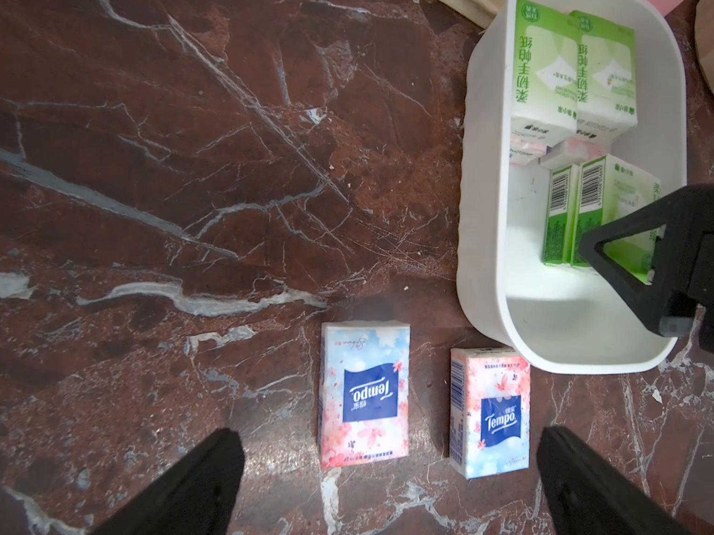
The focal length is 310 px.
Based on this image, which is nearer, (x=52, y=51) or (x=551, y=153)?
(x=52, y=51)

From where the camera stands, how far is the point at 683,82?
209 millimetres

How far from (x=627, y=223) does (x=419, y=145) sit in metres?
0.139

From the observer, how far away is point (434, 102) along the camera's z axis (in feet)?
0.754

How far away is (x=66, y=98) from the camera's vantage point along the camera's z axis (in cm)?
17.8

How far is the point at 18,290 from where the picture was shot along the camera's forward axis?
170mm

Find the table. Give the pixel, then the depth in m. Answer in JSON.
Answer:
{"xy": [138, 182], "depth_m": 0.184}

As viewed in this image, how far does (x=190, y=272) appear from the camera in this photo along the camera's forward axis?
18.7 cm

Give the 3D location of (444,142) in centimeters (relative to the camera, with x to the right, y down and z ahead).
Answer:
(6.7, -8.9, 23.0)

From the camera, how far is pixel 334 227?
20.8 centimetres

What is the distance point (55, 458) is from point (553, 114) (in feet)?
1.058

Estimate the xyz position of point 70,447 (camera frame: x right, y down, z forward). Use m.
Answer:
(-0.142, 0.084, 0.172)

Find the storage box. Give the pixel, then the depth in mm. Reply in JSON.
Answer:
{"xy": [463, 259], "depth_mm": 206}

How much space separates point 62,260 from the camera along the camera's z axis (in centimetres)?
17.5

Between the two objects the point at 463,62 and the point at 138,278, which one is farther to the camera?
the point at 463,62

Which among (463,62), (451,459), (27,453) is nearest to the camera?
(27,453)

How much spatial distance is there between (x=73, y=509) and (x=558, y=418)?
318mm

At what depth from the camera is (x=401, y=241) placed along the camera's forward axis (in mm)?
219

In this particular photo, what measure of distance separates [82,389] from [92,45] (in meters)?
0.169
